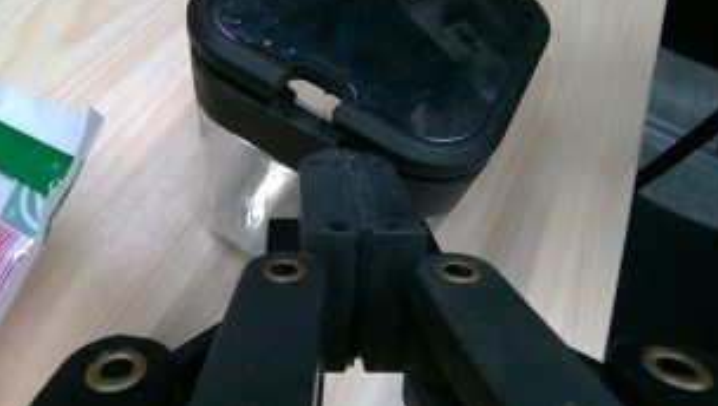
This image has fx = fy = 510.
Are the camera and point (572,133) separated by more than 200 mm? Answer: Yes
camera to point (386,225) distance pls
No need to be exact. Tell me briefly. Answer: The camera sees point (386,225) at a depth of 80 mm.
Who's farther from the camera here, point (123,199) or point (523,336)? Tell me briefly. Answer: Out of point (123,199) and point (523,336), the one further from the camera is point (123,199).
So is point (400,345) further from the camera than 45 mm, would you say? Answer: Yes
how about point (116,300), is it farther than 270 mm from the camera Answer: No
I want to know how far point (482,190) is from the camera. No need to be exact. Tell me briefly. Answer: Point (482,190) appears at a camera distance of 214 mm.
